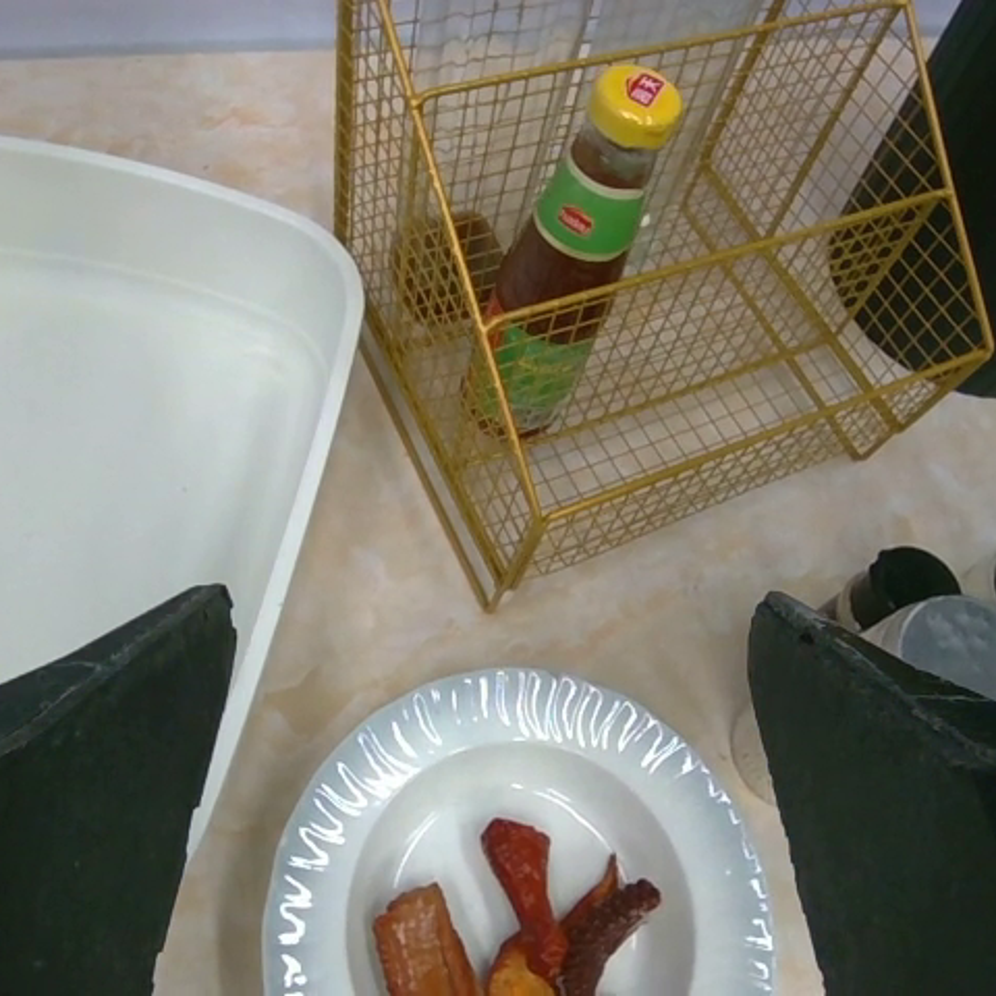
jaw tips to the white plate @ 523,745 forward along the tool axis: 0.09 metres
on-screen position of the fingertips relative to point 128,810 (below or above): Above
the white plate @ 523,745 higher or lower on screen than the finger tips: Lower
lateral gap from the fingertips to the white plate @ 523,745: Right by 0.02 metres
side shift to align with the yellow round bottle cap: Right by 0.05 metres
